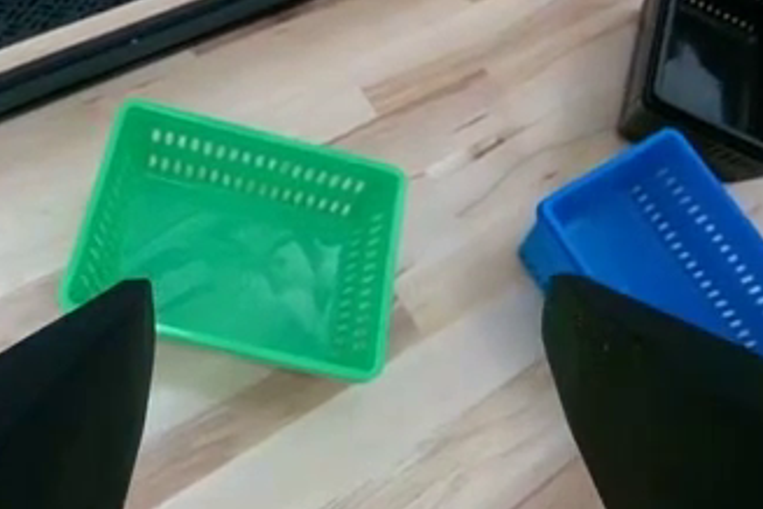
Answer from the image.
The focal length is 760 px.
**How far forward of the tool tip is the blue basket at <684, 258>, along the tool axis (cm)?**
33.2 cm

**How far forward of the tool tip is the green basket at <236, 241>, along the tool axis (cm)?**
29.9 cm

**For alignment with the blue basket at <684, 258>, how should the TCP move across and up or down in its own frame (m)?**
Right 0.243 m, then down 0.151 m

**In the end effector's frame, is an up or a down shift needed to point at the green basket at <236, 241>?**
Down

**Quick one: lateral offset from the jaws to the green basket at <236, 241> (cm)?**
Left 3.6 cm

